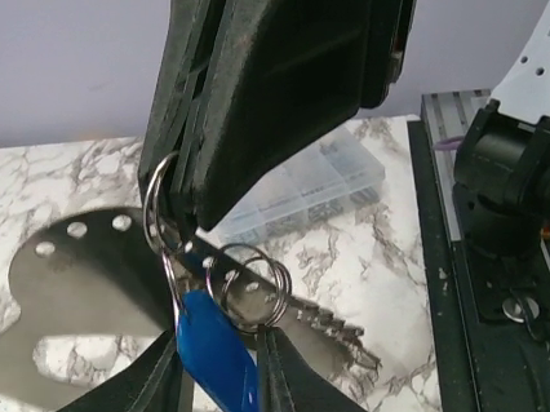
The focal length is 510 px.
Measured at the fingertips, my distance to the keys at pixel column 220, row 363 is 2.2 centimeters.
